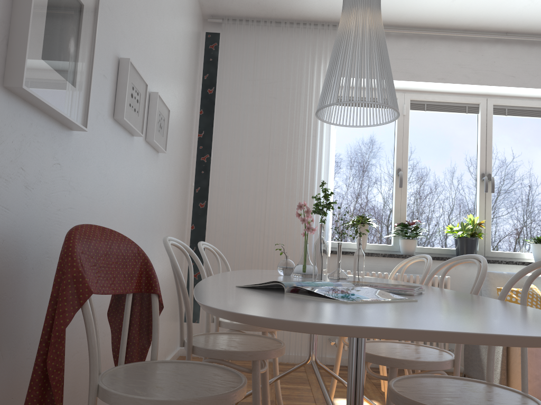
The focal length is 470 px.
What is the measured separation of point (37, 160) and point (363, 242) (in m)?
2.98

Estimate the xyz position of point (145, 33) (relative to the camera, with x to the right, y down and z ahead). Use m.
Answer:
(-0.64, -0.91, 2.41)

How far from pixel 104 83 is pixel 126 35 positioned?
1.20ft

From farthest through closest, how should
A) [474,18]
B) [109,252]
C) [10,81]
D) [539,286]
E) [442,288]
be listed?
[474,18] → [539,286] → [442,288] → [109,252] → [10,81]

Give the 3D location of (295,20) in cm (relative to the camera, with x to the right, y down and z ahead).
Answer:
(22, -164, 403)

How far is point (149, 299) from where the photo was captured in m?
1.57

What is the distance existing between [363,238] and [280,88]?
1457 millimetres

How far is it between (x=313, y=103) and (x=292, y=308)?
3.36 meters

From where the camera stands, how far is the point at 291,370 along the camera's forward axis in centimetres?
236

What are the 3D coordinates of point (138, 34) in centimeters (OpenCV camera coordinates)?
(-65, -86, 228)

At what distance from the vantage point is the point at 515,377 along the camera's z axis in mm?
2794

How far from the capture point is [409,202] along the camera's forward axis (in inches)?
167

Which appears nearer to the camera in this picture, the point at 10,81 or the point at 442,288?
the point at 10,81

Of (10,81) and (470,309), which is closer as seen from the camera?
(470,309)

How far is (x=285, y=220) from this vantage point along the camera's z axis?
3.88 m

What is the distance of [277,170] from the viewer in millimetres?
3948

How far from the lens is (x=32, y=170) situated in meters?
1.36

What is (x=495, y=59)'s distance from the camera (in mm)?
4101

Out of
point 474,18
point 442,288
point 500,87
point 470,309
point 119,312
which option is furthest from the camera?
point 500,87

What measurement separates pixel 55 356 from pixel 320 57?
3467mm

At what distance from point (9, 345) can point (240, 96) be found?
3038 millimetres

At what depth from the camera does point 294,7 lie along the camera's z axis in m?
3.86

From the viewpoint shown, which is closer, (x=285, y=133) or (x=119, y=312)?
(x=119, y=312)
